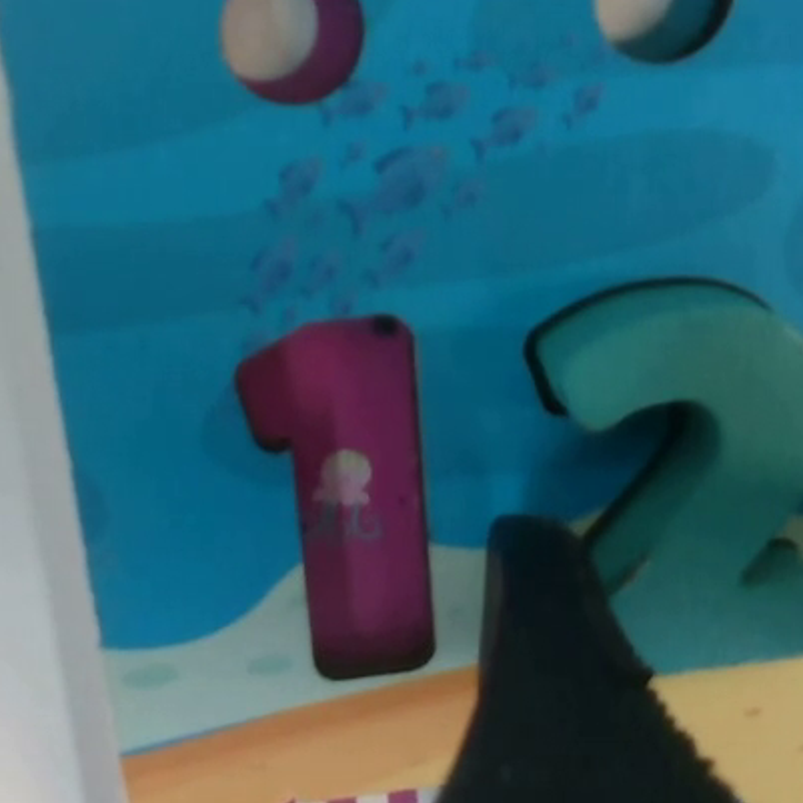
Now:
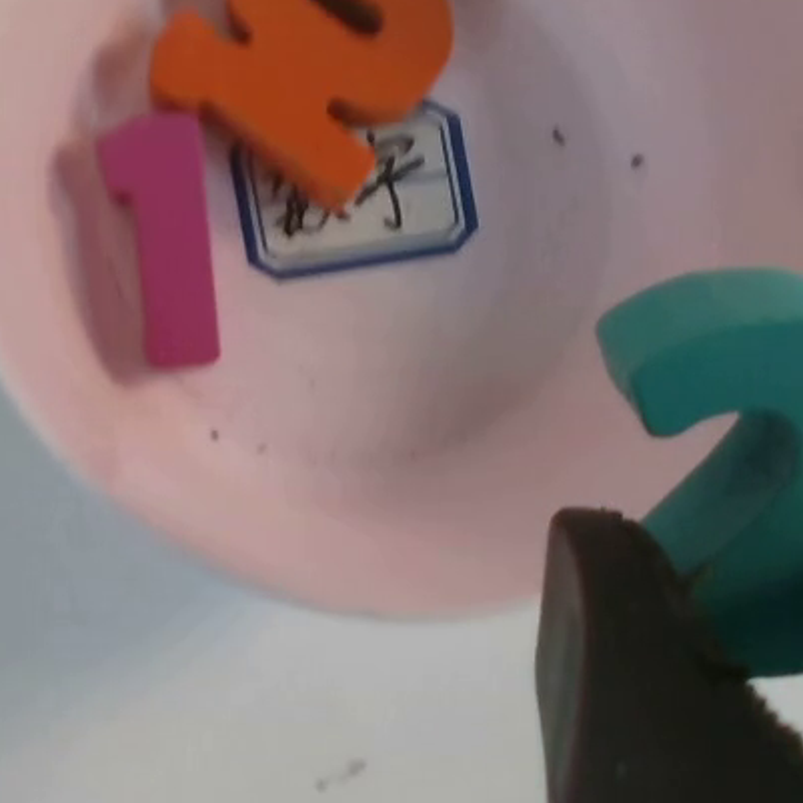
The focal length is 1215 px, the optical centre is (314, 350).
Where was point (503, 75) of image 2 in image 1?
out of view
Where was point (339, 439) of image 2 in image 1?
out of view
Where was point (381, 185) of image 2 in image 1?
out of view
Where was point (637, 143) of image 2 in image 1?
out of view
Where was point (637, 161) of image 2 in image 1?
out of view
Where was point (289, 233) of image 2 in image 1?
out of view
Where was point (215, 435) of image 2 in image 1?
out of view
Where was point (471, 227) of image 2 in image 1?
out of view
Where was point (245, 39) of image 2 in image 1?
out of view
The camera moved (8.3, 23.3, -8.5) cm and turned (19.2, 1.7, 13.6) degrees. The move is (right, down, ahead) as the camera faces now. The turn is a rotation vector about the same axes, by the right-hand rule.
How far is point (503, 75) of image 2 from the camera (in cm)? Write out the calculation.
Same point in image 1: out of view, so can't triangulate
Estimated depth ≈ 20.0 cm
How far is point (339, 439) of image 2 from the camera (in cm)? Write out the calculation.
Same point in image 1: out of view, so can't triangulate
Estimated depth ≈ 19.3 cm
